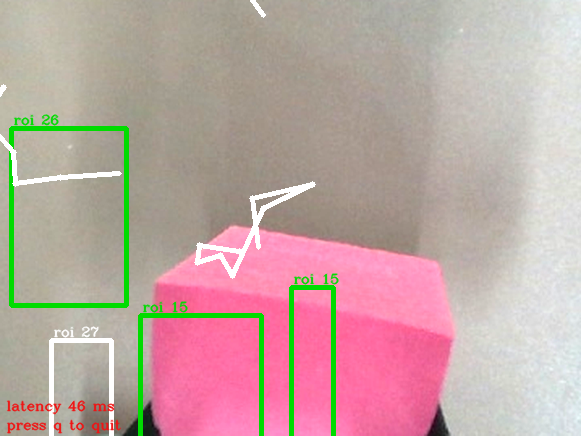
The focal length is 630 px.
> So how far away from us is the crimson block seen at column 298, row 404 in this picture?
12.4 centimeters.
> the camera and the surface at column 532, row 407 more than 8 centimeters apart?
Yes.
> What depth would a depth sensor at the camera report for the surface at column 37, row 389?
23.8 centimeters.
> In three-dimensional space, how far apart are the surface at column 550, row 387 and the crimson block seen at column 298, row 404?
10.1 centimeters.
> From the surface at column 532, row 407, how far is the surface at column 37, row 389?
17.3 centimeters.
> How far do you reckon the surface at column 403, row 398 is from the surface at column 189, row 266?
5.3 centimeters.
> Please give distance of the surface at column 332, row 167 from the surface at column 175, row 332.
9.1 centimeters.
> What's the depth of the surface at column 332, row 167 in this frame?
20.0 centimeters.
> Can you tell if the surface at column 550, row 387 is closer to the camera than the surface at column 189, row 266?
No.
